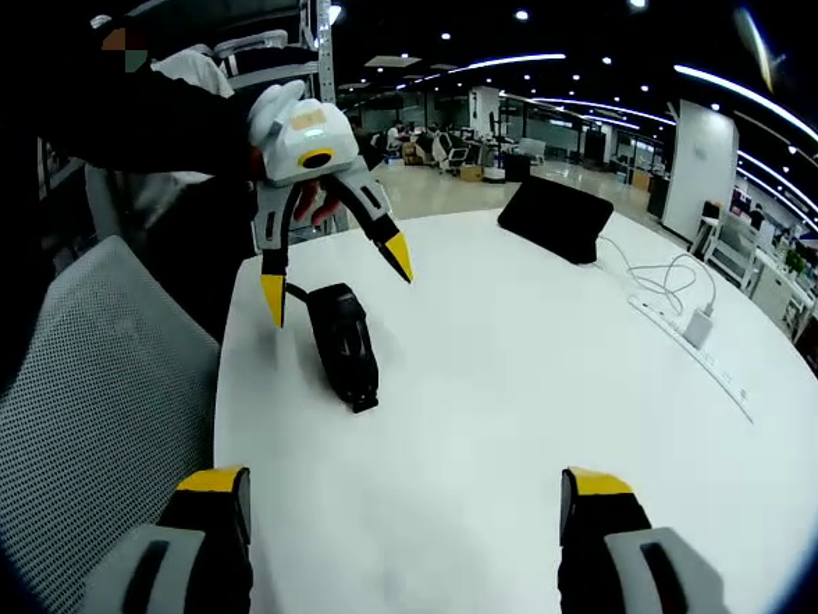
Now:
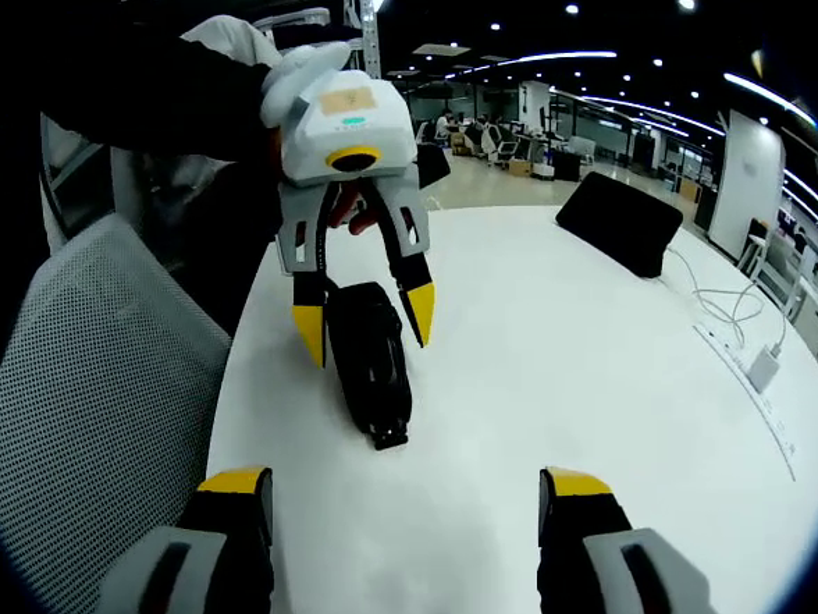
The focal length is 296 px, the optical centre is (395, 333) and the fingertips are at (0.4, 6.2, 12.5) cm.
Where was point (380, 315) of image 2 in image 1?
[349, 305]
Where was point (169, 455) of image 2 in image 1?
[164, 458]
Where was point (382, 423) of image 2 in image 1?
[357, 391]
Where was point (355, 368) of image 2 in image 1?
[331, 344]
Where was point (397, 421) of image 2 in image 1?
[367, 387]
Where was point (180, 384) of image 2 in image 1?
[175, 390]
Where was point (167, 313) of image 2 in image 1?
[165, 327]
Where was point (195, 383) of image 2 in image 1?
[189, 388]
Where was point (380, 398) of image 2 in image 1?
[354, 370]
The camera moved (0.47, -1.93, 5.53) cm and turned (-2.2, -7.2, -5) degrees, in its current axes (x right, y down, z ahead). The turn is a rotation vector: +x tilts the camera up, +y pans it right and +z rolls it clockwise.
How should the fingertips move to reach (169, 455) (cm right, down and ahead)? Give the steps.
Same point in image 1: (164, 458)
Lens distortion: too large to triangulate
Depth: about 17.5 cm
Right of the camera: about -18.6 cm
Down from the camera: about 10.0 cm
Offset = (right, down, depth) - fingertips = (-18.6, 10.0, 17.5) - (0.4, 6.2, 12.5) = (-19.0, 3.8, 5.0) cm
Would the fingertips close on that exact spot? no
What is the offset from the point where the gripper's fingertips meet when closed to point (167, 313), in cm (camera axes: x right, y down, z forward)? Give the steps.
Same point in image 1: (165, 327)
Lens distortion: too large to triangulate
Depth: about 23.3 cm
Right of the camera: about -22.9 cm
Down from the camera: about -2.0 cm
Offset = (right, down, depth) - fingertips = (-22.9, -2.0, 23.3) - (0.4, 6.2, 12.5) = (-23.3, -8.2, 10.8) cm
Would the fingertips close on that exact spot? no
